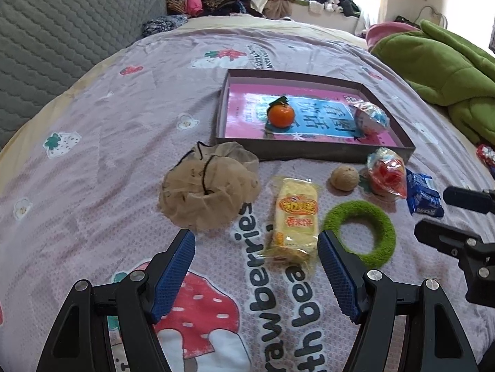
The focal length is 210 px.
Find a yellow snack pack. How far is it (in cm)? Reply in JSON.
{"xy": [295, 216], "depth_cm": 18.0}
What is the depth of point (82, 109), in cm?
30.7
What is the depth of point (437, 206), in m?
0.202
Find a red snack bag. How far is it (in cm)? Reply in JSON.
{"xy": [387, 174], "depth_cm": 20.1}
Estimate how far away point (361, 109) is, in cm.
29.3
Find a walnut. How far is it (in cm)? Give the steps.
Location: (345, 177)
Edge pixels: (339, 191), (349, 165)
Apparent size = sqrt((349 - 339)^2 + (191 - 165)^2) = 28 px
Actual size ≈ 3.0 cm
Distance = focal length * actual size / apparent size = 210 * 3.0 / 28 = 22.5 cm
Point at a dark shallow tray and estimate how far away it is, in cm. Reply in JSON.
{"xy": [313, 149], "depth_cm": 25.4}
